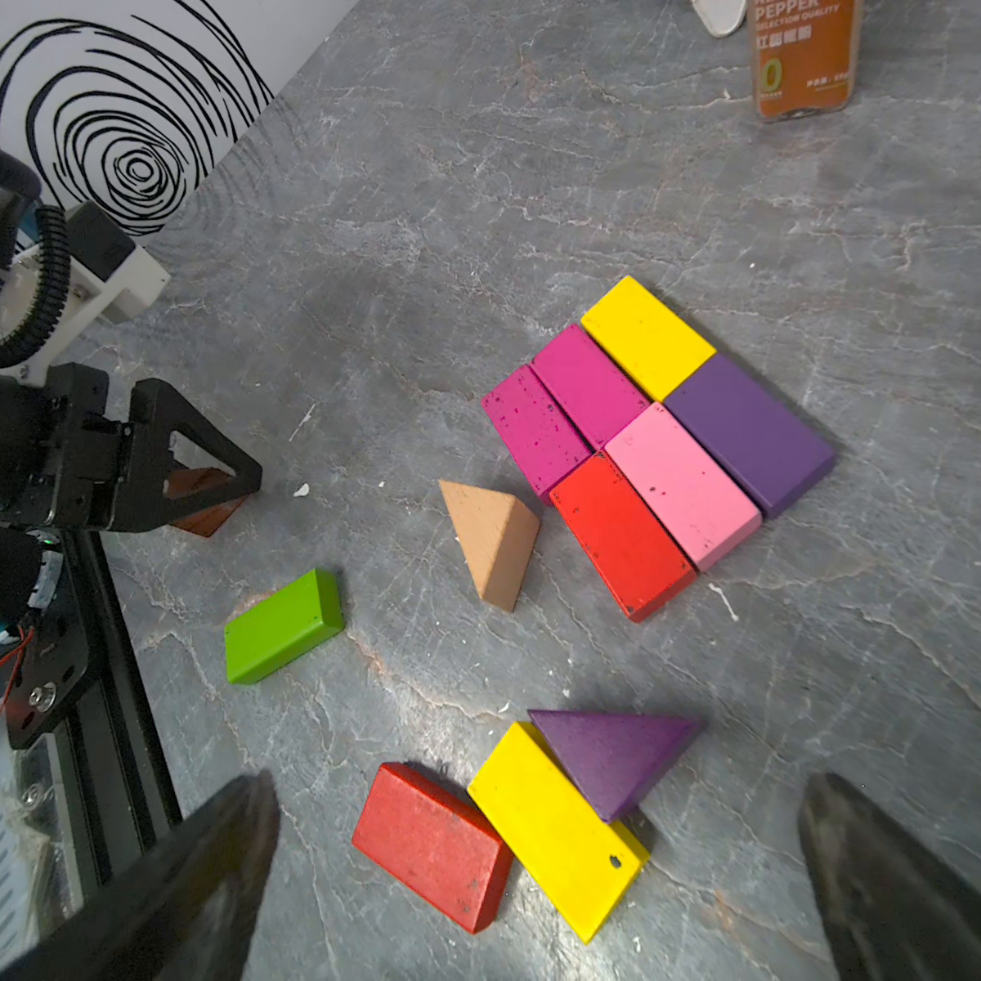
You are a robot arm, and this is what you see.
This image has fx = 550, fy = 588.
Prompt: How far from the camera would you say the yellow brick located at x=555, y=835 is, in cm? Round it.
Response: 18 centimetres.

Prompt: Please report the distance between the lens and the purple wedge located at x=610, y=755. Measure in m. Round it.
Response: 0.17 metres.

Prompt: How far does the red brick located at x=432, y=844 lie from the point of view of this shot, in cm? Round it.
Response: 20 centimetres.

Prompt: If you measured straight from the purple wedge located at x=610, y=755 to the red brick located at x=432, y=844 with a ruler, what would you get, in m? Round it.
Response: 0.08 metres.

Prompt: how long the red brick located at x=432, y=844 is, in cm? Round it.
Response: 6 centimetres.

